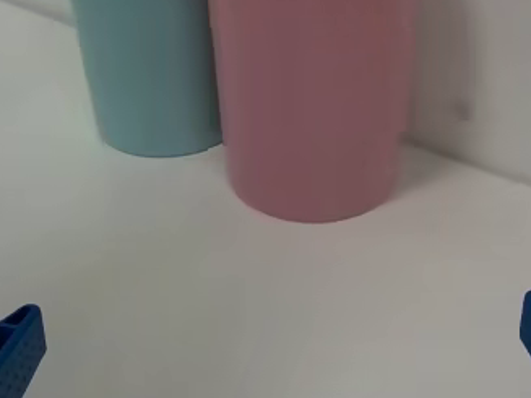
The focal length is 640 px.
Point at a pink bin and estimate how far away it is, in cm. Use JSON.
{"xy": [310, 21], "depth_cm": 40.8}
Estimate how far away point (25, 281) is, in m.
0.44
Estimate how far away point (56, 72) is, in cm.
72.9
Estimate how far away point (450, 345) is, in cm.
38.8
